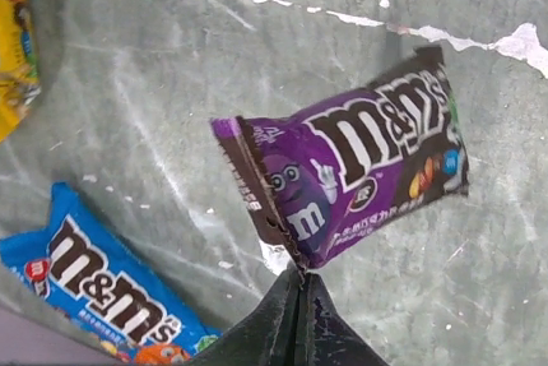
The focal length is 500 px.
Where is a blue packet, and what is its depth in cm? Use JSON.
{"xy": [72, 262], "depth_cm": 24.5}
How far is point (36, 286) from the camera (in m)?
0.251
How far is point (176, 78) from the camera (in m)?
0.234
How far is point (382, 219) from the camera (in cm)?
15.8
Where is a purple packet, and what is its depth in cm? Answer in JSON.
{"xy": [334, 170], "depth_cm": 13.1}
